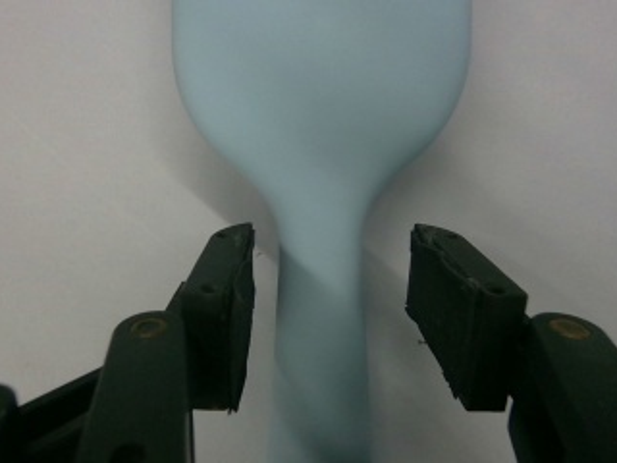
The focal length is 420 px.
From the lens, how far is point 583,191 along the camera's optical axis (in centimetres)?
12.6

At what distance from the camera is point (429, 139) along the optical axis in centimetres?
9.8

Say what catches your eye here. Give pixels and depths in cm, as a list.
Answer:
- hairbrush (322, 95): 9.4 cm

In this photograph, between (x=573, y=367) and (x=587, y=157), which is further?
(x=587, y=157)

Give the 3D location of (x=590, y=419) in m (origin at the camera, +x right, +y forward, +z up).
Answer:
(0.033, 0.050, -0.022)

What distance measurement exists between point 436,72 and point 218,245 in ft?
0.201

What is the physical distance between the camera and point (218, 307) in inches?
2.63

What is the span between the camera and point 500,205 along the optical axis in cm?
12.7

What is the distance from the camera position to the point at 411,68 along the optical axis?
0.093 metres

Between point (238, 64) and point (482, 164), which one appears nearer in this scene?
point (238, 64)

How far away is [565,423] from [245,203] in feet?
0.321

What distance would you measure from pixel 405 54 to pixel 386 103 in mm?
11

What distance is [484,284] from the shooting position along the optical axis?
7.1 cm

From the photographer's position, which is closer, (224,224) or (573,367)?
(573,367)

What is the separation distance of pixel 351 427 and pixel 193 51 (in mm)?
89

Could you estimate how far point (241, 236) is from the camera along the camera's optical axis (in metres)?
0.090

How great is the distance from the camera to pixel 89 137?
0.436 ft

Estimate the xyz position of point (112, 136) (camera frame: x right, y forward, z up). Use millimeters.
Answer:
(-63, 133, 31)
